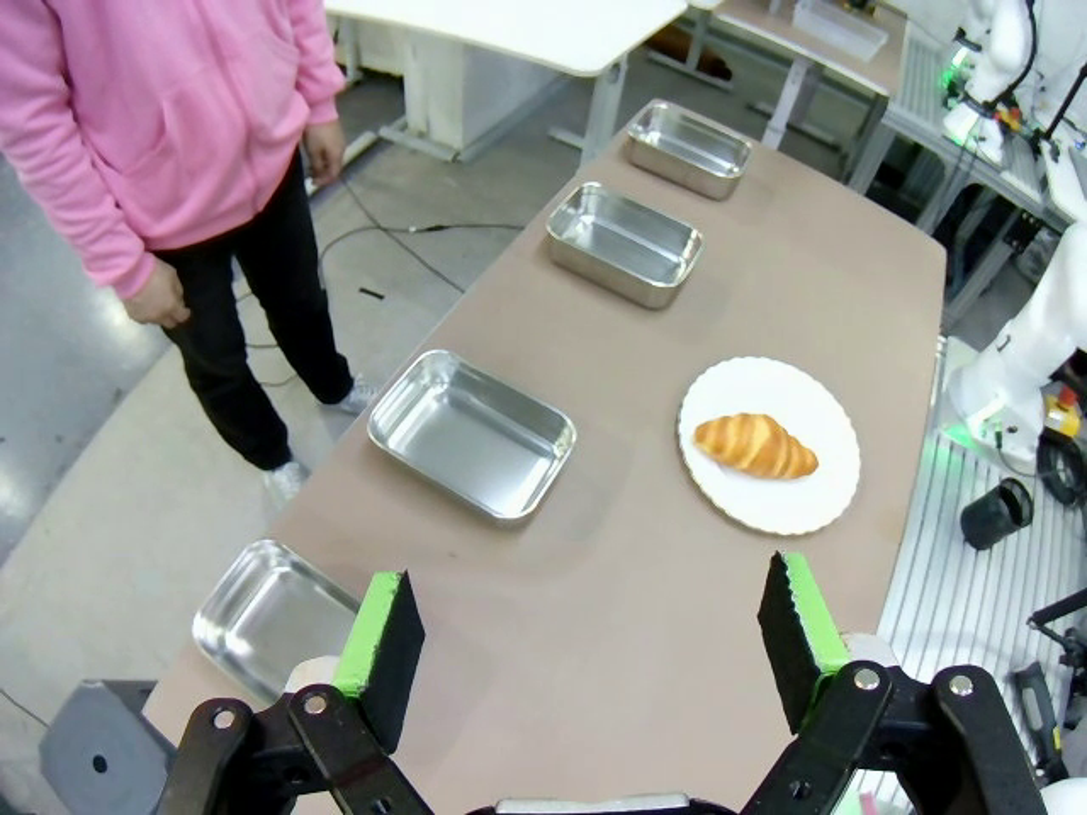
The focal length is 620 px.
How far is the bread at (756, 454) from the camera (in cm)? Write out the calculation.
Actual span: about 6.6 cm
Opposite edges: (756, 415), (756, 476)
Apparent span = 476 - 415 = 61 px
Distance from the camera = focal length * actual span / apparent span = 620 * 6.6 / 61 = 67.1 cm
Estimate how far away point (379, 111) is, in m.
2.30
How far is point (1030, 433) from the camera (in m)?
0.83
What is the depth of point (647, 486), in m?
0.64
